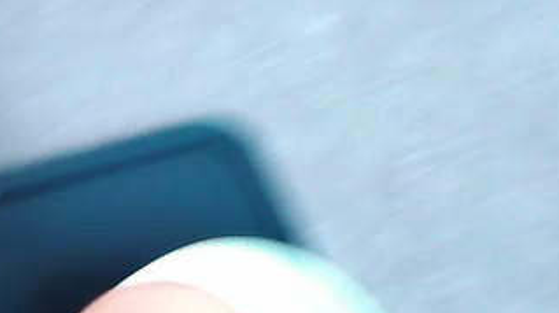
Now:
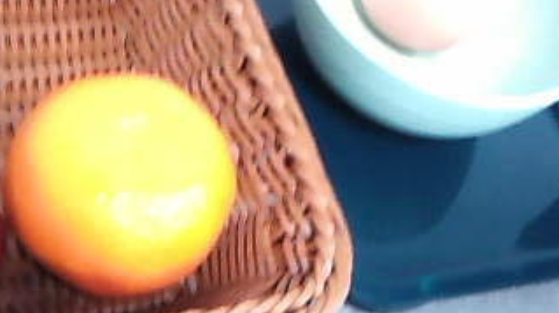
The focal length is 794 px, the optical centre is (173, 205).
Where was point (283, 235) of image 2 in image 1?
out of view
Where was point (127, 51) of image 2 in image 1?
out of view
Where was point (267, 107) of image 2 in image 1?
out of view
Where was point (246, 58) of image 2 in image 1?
out of view
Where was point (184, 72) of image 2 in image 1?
out of view
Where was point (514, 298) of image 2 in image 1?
out of view
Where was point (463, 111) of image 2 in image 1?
out of view
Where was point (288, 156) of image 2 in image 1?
out of view
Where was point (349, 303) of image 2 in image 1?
out of view
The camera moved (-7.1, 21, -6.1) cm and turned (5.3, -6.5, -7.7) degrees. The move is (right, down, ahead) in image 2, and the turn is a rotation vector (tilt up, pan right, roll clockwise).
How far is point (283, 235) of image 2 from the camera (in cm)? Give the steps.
Match in image 1: out of view, so can't triangulate
Depth ≈ 26.8 cm
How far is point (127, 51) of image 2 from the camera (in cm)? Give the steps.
Match in image 1: out of view, so can't triangulate
Depth ≈ 34.5 cm
